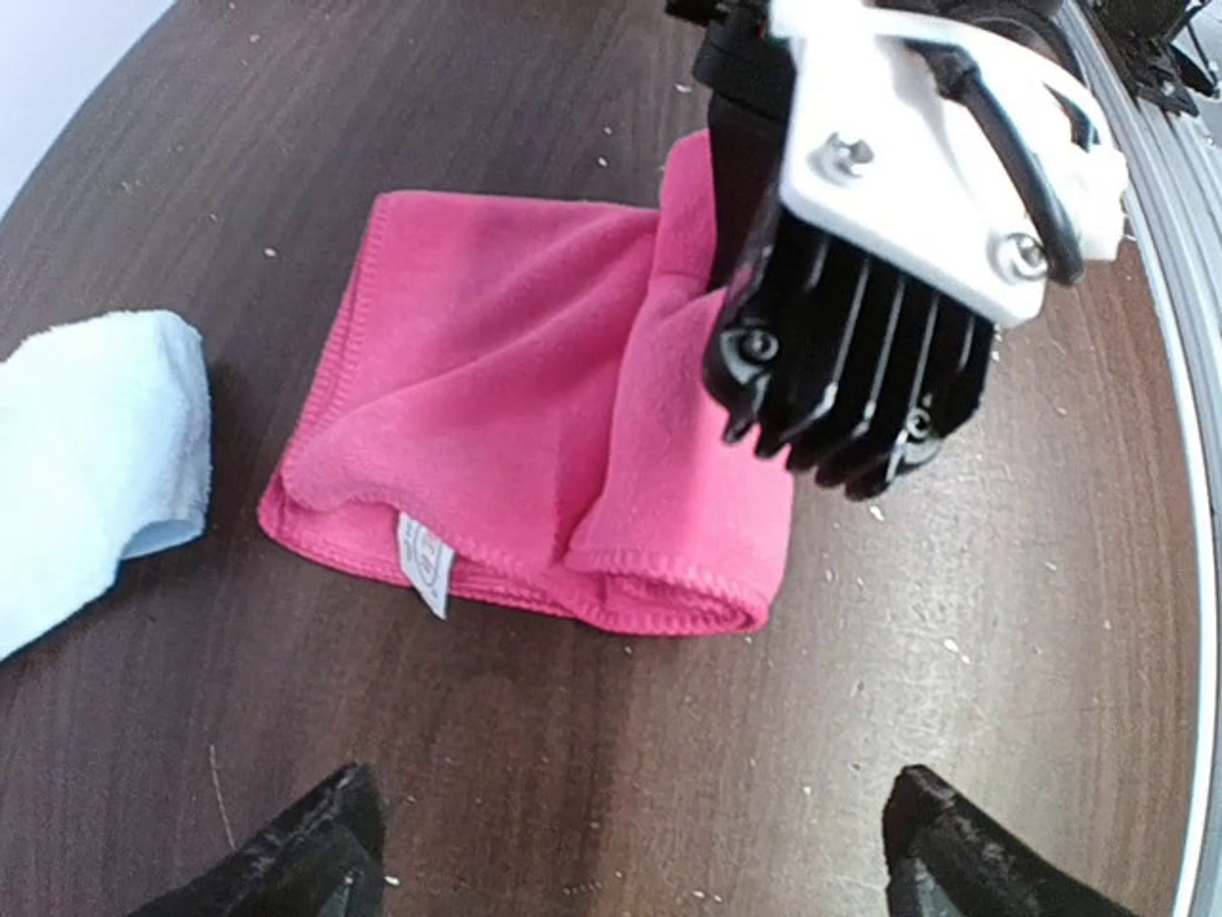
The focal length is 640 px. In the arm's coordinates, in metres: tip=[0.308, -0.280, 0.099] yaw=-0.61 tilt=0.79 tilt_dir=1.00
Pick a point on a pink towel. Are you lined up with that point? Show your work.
Pink towel: at (506, 396)
Where the gripper would land if lowered straight down: (646, 767)
Gap right in the image ≈ -0.041 m
Gap up in the image ≈ 0.106 m
Image right, in the arm's axes = (cos(yaw), sin(yaw)) = (cos(-0.61), sin(-0.61)) = (0.820, -0.573)
Image up, in the arm's axes = (-sin(yaw), cos(yaw)) = (0.573, 0.820)
Move = gap right × image right + gap up × image up = -0.041 × (0.820, -0.573) + 0.106 × (0.573, 0.820) = (0.027, 0.110) m
New position = tip + move = (0.308, -0.280) + (0.027, 0.110) = (0.335, -0.170) m
Length of the move = √(0.027² + 0.110²) = 0.113 m
Lined up (within 0.02 m)? 0.113 ≥ 0.02, so no
